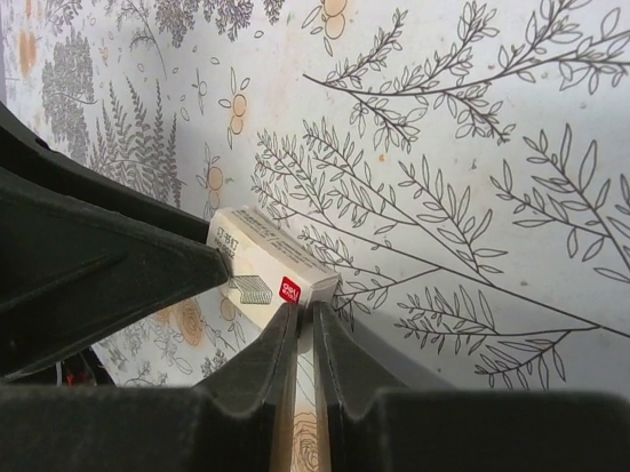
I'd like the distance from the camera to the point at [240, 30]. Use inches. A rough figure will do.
7 in.
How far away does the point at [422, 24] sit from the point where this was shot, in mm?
122 mm.
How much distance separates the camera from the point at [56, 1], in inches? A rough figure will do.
14 in.
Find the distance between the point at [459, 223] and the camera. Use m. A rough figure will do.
0.12 m.
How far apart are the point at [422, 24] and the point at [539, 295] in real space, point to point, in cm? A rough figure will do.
8 cm.
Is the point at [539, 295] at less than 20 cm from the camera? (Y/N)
Y.
